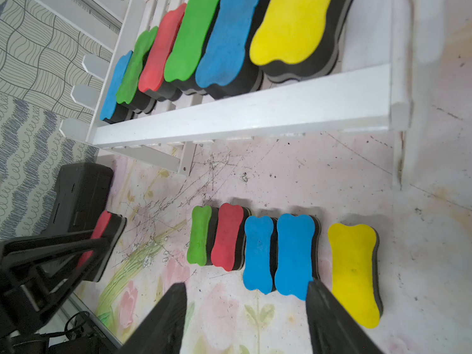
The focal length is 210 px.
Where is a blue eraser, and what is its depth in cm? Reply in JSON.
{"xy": [109, 106], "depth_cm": 21.1}
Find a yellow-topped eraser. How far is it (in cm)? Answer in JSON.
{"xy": [355, 241], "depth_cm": 17.5}
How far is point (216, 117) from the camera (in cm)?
12.5
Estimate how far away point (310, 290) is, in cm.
8.6
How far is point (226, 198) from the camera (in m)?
0.294
